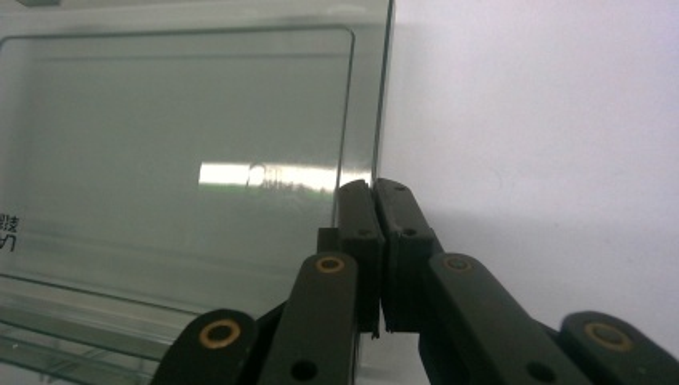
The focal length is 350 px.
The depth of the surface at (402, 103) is 135 mm.
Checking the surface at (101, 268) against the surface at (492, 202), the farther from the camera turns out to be the surface at (101, 268).
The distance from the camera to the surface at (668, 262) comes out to 112 mm.
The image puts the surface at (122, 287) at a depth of 158 mm.
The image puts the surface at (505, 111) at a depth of 127 mm.
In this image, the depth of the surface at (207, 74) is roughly 152 mm.
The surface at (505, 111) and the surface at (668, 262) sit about 71 mm from each other.
